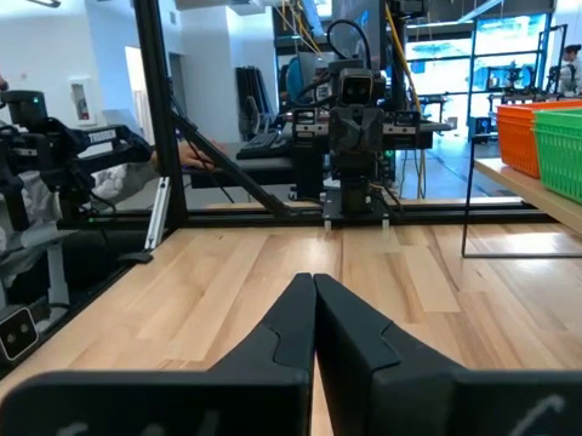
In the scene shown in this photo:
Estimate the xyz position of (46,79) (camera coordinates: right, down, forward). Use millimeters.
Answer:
(-2608, -1482, 4143)

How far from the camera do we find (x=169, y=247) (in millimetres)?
683

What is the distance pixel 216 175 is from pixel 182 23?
4.561m

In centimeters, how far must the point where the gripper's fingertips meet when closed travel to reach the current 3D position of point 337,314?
2.9

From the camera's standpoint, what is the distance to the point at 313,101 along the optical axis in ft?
2.241

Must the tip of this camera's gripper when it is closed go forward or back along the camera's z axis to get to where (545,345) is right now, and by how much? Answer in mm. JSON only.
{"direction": "forward", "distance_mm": 269}

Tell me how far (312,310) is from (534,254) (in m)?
0.603

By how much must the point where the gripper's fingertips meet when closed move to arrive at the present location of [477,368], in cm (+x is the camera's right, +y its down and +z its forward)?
(15.7, 11.5, 24.3)

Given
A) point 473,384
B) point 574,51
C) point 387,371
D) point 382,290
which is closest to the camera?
point 473,384

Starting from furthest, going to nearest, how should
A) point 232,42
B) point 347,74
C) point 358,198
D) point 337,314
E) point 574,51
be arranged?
point 232,42 → point 574,51 → point 358,198 → point 347,74 → point 337,314

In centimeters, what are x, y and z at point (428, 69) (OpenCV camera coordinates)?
(145.7, -157.4, 421.8)

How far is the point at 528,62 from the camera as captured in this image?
13.509 feet

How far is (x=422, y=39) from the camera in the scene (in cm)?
420.1

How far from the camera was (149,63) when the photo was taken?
704 millimetres

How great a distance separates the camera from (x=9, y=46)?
404.0 centimetres

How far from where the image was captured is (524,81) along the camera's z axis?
411.9 cm

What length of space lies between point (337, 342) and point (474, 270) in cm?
52.0

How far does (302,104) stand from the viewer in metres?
0.578

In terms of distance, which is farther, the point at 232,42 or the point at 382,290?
the point at 232,42

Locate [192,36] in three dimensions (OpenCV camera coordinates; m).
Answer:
(-1.210, -2.216, 4.810)

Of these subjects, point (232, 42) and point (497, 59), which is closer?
point (497, 59)

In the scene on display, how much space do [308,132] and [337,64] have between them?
121 mm

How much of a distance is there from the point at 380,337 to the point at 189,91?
532.4 centimetres

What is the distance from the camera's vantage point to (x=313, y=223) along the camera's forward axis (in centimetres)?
75.9

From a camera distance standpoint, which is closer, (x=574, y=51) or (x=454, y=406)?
(x=454, y=406)

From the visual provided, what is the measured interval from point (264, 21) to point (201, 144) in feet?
15.089

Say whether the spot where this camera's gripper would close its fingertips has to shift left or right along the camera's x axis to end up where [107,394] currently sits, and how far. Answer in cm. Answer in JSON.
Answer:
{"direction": "left", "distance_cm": 2.5}
